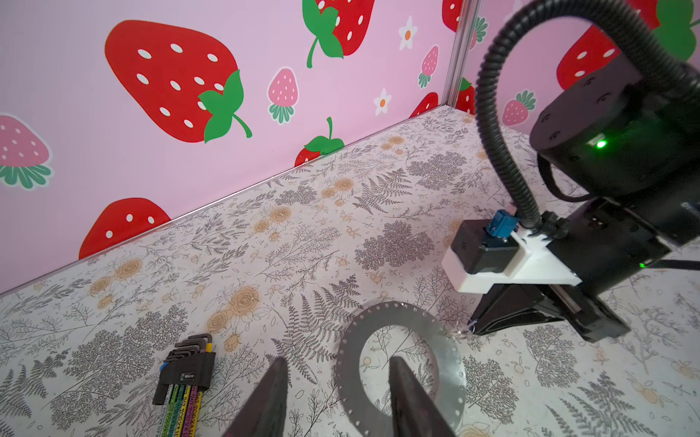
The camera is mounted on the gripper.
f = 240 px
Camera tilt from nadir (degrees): 46
